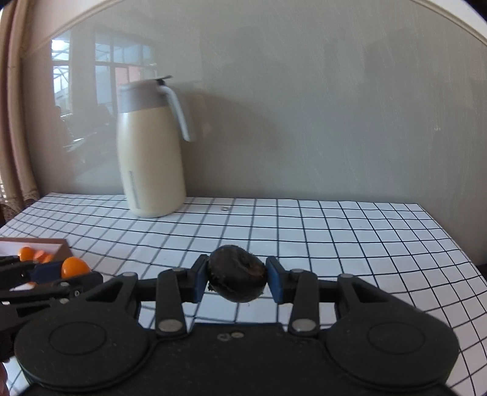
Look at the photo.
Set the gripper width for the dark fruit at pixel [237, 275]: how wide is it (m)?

0.035 m.

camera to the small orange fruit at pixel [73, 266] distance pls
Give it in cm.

15.6 cm.

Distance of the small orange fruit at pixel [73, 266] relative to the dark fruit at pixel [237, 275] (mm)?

150 mm.

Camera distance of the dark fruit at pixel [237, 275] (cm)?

11.8 cm.

